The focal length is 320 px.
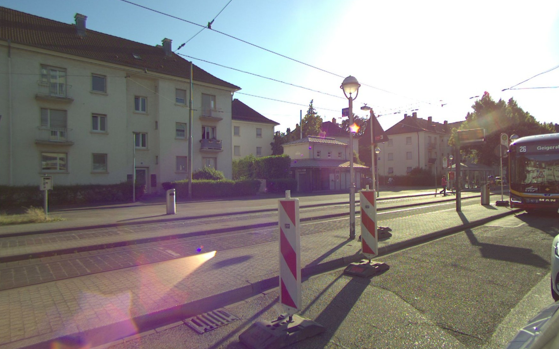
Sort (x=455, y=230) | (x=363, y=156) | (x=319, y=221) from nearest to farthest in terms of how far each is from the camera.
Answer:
(x=455, y=230)
(x=319, y=221)
(x=363, y=156)

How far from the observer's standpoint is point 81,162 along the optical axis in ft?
74.6

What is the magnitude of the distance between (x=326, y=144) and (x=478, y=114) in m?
29.0

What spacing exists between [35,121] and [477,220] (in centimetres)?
2559

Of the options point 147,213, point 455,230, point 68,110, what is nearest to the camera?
point 455,230

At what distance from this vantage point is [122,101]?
24.6 metres

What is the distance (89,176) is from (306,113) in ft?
176

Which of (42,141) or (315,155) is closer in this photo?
(42,141)

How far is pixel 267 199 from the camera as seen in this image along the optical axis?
21953 mm

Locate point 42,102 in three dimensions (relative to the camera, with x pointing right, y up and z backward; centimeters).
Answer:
(-1609, 469, -2124)

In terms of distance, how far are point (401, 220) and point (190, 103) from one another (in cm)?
1842

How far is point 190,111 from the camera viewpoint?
2362 cm

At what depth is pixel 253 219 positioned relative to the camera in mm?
11272

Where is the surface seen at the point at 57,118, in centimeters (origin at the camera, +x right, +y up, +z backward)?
(-1554, 380, -2191)

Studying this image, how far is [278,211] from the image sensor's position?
1488 cm

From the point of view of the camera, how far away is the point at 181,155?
91.9ft

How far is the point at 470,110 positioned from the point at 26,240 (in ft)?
201

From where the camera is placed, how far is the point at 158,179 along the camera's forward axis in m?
26.7

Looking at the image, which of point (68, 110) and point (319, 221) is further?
point (68, 110)

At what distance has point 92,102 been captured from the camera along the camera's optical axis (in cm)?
2325

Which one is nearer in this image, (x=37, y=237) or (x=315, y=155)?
(x=37, y=237)

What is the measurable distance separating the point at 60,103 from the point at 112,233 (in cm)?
1754

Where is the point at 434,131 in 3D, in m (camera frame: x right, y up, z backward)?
(30.86, 8.26, -62.78)
